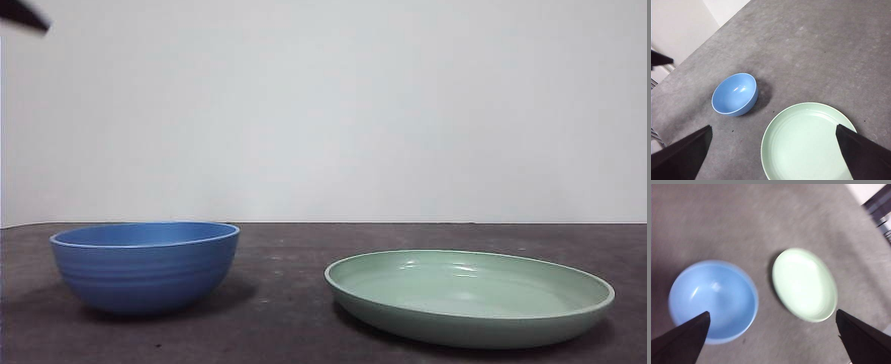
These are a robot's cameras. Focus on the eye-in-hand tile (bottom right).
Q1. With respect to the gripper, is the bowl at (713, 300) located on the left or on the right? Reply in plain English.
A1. The bowl at (713, 300) lies to the gripper's left.

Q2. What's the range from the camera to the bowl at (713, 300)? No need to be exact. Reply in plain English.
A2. The bowl at (713, 300) lies at roughly 33 cm from the camera.

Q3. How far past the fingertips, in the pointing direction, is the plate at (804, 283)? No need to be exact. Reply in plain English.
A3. Depth-wise, along the approach, the plate at (804, 283) lies in front of the fingers by 32 cm.

